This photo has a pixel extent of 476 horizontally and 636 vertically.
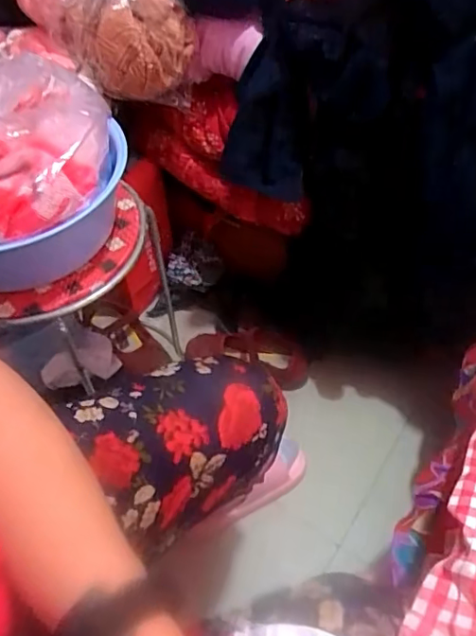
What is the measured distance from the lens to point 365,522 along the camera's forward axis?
2.932ft

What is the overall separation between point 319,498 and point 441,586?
520mm

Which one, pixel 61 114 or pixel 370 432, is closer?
pixel 61 114

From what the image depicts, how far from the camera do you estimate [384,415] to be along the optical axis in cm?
100.4

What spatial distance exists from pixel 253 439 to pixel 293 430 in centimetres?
52.4

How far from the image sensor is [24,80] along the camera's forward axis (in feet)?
1.744

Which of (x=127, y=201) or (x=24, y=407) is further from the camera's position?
(x=127, y=201)

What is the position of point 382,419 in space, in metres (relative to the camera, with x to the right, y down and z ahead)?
(0.258, 0.181, 0.998)

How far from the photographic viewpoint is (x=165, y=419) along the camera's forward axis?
0.479 m

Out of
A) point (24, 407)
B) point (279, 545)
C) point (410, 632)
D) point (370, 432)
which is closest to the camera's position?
point (24, 407)

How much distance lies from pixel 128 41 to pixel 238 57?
164 millimetres

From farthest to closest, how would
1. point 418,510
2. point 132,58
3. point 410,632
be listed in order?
point 132,58 → point 418,510 → point 410,632

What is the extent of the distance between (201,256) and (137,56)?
0.444 m

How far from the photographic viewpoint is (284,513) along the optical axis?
91.4cm

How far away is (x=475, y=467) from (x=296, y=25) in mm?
541

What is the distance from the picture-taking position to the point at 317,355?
107.1 centimetres

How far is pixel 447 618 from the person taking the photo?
1.319 feet

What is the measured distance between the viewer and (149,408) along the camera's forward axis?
1.584ft

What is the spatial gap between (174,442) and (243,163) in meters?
0.492

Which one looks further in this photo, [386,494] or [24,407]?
[386,494]

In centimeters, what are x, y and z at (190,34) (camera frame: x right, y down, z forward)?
(-6.5, -38.6, 73.2)

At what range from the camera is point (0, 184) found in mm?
513

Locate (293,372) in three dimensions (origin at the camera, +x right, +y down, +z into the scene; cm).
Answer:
(11.0, 10.8, 110.1)
